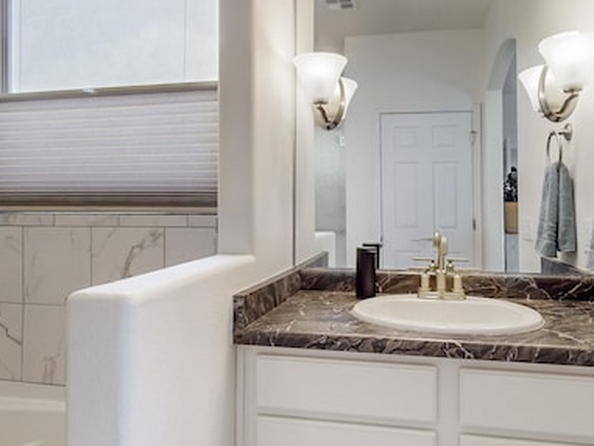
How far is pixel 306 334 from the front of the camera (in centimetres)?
124

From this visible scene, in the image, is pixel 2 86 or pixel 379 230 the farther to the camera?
pixel 2 86

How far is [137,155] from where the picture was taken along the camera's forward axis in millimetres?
2018

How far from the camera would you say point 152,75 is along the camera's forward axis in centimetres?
204

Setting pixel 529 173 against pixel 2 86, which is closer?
pixel 529 173

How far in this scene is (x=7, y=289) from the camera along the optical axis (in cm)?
213

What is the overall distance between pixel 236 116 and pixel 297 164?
475mm

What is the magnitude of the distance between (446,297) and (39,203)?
171cm

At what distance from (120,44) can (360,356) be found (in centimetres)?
166

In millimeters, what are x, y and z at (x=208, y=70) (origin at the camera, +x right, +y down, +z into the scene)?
(-354, -618, 1977)

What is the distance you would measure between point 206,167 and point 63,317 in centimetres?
86

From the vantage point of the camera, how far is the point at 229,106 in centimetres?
141

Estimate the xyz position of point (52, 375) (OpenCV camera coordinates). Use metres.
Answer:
(-1.00, 0.62, 2.09)

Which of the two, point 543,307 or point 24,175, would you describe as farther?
point 24,175

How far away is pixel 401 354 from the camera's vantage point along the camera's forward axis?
46.1 inches

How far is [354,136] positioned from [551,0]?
2.79 feet

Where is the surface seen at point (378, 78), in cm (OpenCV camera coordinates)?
(32, -57, 187)

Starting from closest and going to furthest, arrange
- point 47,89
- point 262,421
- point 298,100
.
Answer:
1. point 262,421
2. point 298,100
3. point 47,89

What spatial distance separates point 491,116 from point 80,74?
1.72 meters

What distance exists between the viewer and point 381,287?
1779 mm

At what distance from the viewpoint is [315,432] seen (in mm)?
1249

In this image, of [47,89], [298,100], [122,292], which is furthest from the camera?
[47,89]

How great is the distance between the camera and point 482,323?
4.87 ft
